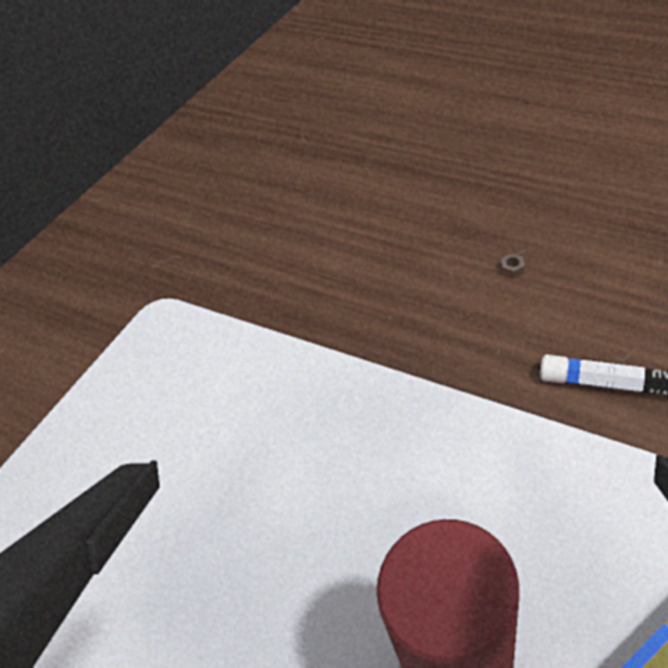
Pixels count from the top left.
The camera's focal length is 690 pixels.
In the gripper's own frame, what is the left/right and up/down move toward the nut at [512, 262]? No need to be exact.
Shift 5 centimetres right and 0 centimetres up.
In the approach direction, what's the distance between the fingertips and the nut at [512, 262]? No need to be exact.
About 20 centimetres.
Which way, and how far, should the hand shift sideways to be centered on the cylinder at [450, 597]? No need to be exact.
About 1 centimetre right.
What planar nudge makes the fingers point straight at pixel [247, 59]? No need to be exact.
Translate 10 centimetres left and 11 centimetres up.
Pixel [299, 658] within 6 centimetres of the fingers' ends? Return a boolean.
false
How much up-down offset separates the cylinder at [450, 597] from the TCP's approach line in the tool frame? No need to be exact.
I'd say 5 centimetres down.
How far forward of the tool tip is the cylinder at [450, 597], along the tool axis? No need to be exact.
3 centimetres more.
